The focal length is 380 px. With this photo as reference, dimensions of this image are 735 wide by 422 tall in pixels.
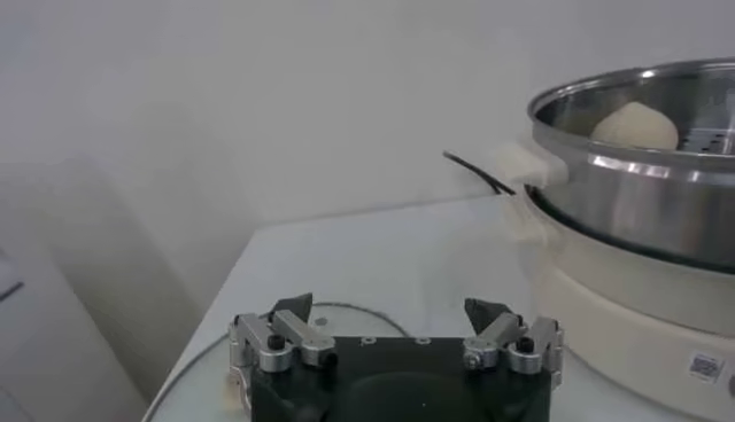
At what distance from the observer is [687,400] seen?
0.944ft

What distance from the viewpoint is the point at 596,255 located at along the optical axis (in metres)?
0.29

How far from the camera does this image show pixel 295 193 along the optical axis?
69.1 cm

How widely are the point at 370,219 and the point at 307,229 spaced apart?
114 mm

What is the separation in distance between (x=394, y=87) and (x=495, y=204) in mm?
260

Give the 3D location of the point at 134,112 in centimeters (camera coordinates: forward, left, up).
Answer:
(62.8, 39.4, 16.7)

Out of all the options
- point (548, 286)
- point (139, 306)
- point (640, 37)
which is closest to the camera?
point (548, 286)

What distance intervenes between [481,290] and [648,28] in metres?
0.47

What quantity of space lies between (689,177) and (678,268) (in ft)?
0.21

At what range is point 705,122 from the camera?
407mm

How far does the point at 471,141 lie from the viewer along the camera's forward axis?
64.5cm

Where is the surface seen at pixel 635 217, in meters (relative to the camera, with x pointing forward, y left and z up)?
(0.261, -0.185, -0.003)

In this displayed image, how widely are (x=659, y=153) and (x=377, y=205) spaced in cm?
49.7

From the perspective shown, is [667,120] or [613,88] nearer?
[667,120]

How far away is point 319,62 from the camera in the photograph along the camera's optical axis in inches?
23.29

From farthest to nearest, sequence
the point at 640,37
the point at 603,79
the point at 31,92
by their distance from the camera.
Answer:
the point at 31,92 → the point at 640,37 → the point at 603,79

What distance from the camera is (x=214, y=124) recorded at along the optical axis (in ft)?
2.09

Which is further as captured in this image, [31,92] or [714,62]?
[31,92]

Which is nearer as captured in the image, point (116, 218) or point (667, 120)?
point (667, 120)

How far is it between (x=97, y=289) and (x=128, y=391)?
0.729 ft

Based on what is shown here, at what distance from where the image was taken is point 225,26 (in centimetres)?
57.0

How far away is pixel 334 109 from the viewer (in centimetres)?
62.3

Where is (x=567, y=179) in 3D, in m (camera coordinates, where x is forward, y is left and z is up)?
(0.298, -0.157, 0.026)
